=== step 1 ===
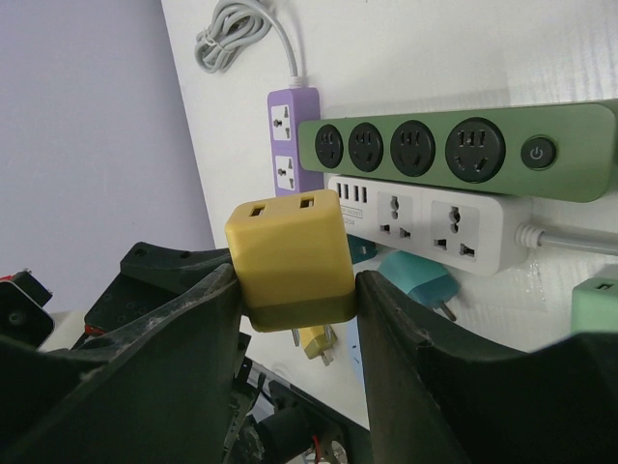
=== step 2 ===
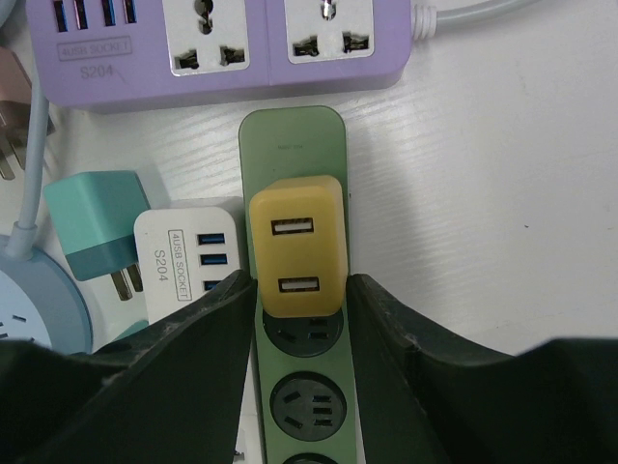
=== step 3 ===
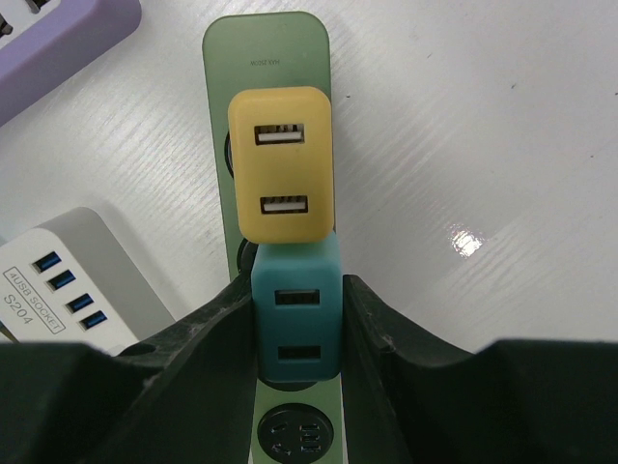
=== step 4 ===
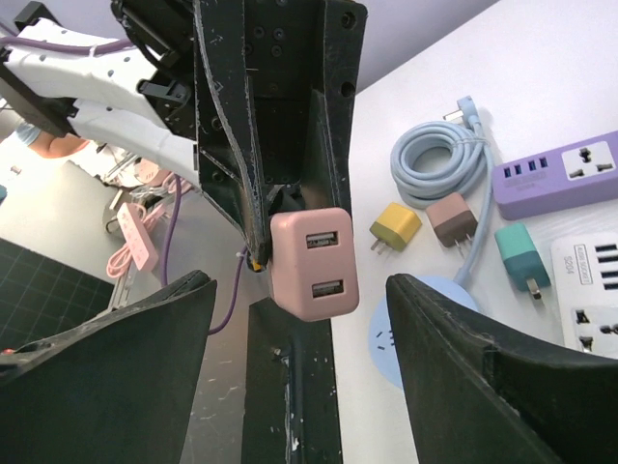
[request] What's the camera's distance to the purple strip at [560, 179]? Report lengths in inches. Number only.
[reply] 13.0
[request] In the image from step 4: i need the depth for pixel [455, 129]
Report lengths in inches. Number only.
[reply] 16.8
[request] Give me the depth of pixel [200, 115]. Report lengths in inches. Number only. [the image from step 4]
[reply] 7.5
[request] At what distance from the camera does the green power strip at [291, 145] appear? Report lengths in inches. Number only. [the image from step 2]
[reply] 6.2
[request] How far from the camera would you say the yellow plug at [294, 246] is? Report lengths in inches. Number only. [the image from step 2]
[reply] 4.7
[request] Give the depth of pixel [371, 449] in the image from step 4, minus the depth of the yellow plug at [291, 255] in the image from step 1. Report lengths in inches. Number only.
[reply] 8.5
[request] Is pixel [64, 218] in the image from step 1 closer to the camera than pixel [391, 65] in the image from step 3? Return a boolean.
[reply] False
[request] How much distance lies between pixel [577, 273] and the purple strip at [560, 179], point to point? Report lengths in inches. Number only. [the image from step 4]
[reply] 3.6
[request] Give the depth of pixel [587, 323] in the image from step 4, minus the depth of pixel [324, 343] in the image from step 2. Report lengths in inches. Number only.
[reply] 3.7
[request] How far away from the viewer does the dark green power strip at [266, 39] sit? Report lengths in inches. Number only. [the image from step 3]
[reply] 5.1
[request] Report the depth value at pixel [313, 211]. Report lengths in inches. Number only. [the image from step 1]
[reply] 4.8
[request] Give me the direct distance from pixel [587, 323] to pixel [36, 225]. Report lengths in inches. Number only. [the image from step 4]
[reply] 105.2
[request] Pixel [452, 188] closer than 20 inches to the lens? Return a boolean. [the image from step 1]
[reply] True
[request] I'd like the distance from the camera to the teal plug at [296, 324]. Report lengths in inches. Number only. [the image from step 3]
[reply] 4.3
